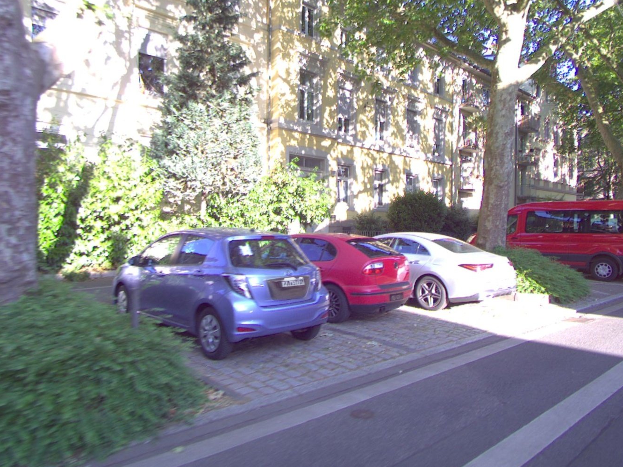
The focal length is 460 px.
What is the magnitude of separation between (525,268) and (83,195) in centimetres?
1062

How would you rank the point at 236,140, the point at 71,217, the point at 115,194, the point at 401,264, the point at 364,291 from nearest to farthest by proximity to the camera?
1. the point at 364,291
2. the point at 401,264
3. the point at 71,217
4. the point at 115,194
5. the point at 236,140

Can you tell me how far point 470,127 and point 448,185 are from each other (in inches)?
205

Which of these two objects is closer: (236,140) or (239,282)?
(239,282)

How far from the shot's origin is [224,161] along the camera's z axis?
13902 millimetres

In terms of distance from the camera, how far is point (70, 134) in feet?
47.5

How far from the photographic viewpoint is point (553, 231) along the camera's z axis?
15867mm

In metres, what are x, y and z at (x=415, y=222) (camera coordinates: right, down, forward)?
(5.01, -0.51, 22.85)

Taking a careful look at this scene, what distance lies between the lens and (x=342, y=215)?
24014mm

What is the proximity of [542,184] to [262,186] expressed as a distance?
115 ft

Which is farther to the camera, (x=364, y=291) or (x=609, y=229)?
(x=609, y=229)

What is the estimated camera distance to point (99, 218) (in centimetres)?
1168

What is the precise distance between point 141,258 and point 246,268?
2291 mm

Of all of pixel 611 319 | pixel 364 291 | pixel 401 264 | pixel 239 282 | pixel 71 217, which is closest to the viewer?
pixel 239 282

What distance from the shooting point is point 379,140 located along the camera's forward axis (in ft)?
85.7

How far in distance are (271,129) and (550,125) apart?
35.4m

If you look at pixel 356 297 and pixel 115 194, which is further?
pixel 115 194

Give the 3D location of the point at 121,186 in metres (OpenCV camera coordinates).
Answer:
(-5.08, -1.21, 12.06)

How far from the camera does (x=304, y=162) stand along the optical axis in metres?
23.1

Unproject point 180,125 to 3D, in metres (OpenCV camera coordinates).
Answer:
(-3.85, -3.04, 13.33)

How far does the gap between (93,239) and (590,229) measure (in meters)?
14.8

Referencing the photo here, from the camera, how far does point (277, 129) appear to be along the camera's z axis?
65.3ft

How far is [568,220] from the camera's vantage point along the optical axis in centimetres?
1562
